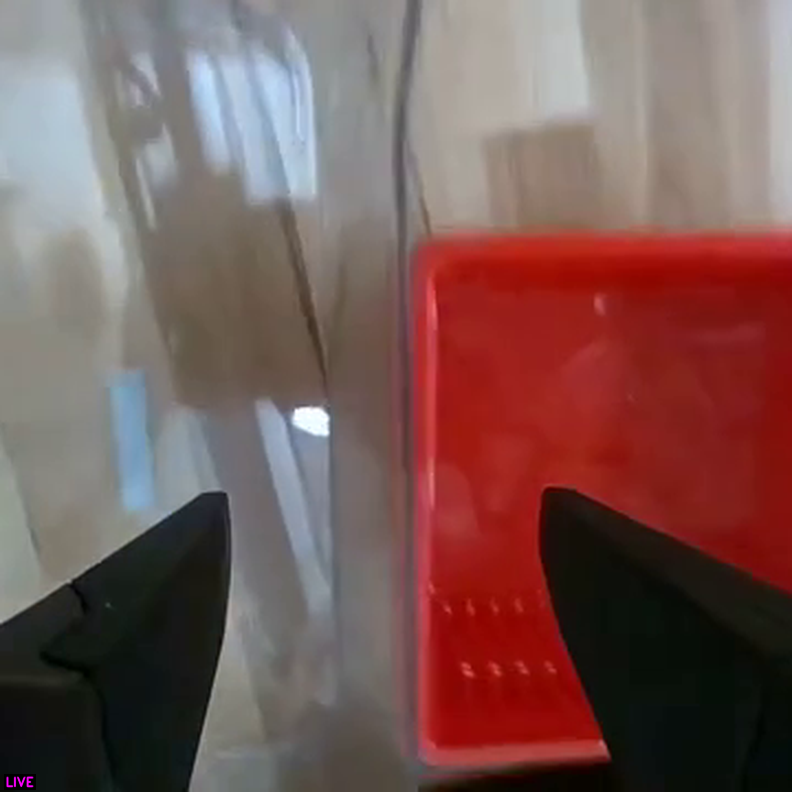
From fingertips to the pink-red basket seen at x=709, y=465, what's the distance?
16.4 centimetres
